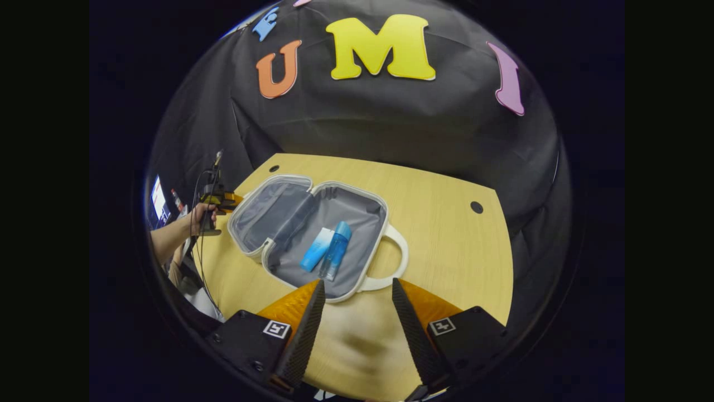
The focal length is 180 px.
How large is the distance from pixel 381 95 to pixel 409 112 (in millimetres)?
116

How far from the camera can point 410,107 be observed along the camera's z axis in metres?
0.486

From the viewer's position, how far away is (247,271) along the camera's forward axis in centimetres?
38.0

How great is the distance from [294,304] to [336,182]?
371 millimetres

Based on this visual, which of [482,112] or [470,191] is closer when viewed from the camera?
[482,112]

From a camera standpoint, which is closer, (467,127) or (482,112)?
(482,112)

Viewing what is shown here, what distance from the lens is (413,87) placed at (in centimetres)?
42.9

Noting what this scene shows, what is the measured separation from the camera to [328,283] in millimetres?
332

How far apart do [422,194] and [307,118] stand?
607 millimetres

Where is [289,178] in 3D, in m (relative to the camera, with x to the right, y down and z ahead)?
(-0.235, -0.097, 0.550)

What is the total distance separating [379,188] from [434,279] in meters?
0.372

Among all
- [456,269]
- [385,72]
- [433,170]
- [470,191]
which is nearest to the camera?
[456,269]

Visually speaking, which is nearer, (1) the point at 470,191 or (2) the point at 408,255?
(2) the point at 408,255

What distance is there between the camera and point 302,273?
35.0 centimetres

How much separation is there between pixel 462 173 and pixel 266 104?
1.004 m

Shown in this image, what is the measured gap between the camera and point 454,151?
541 millimetres

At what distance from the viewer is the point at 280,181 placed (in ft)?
1.828

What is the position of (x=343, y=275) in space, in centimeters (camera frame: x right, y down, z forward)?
(-3.4, 17.1, 34.4)

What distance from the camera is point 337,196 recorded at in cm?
47.3

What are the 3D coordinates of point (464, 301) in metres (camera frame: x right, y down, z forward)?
(0.228, 0.239, 0.274)

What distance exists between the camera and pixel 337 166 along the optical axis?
721 mm

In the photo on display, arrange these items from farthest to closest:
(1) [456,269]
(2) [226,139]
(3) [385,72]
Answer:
(2) [226,139]
(3) [385,72]
(1) [456,269]

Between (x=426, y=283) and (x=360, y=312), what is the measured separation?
0.523 feet
